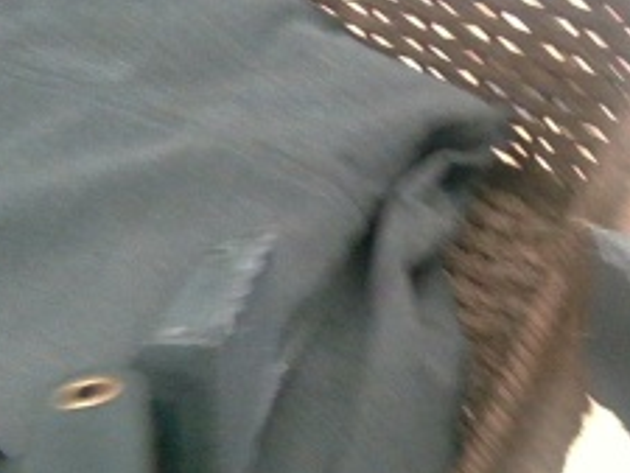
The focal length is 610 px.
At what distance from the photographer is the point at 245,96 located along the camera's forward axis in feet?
0.764

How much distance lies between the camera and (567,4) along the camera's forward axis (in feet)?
0.671

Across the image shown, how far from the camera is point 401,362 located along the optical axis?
197mm

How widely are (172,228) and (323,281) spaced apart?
0.054 metres

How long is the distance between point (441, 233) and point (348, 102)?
60 mm

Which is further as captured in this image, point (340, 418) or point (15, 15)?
point (15, 15)

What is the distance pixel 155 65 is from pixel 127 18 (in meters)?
0.025

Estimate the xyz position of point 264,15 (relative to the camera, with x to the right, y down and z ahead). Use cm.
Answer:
(-2.0, -8.9, 24.9)

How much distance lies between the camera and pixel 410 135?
0.724 ft

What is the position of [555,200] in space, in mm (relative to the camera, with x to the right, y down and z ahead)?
(102, -15, 248)

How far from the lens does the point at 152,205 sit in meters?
0.214

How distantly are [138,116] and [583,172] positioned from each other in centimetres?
17.4

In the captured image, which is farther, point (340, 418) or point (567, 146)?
point (567, 146)

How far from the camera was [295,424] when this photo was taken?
0.191 meters

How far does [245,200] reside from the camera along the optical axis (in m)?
0.212

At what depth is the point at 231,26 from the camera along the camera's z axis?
245 millimetres

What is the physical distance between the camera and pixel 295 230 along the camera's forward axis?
8.13 inches

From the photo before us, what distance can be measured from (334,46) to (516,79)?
7.3cm

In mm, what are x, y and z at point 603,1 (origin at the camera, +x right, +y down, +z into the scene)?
(97, -80, 196)

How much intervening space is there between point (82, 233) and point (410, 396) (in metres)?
0.122
